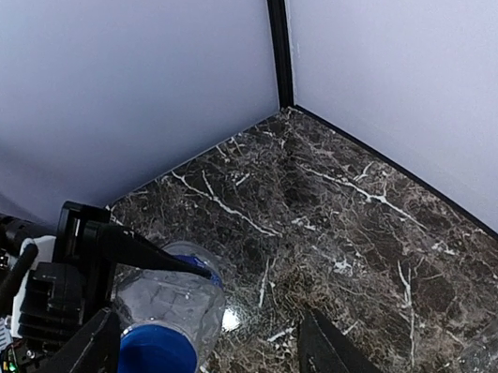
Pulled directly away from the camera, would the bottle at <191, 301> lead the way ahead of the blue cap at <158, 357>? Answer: yes
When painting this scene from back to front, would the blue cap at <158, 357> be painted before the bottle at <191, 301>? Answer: no
